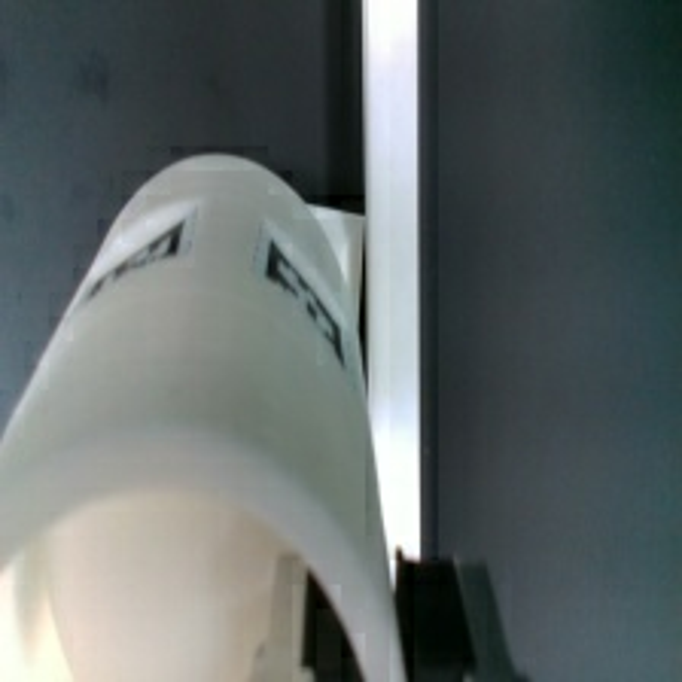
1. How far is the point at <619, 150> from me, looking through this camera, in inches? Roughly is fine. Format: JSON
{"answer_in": 9}
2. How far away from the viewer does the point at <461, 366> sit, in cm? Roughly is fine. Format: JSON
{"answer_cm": 24}
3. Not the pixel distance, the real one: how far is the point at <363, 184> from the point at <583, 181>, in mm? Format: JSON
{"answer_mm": 106}
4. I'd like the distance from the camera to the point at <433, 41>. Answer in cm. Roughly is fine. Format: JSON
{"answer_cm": 23}
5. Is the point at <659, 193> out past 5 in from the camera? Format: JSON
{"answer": true}
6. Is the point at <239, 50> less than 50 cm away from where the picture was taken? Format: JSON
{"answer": true}
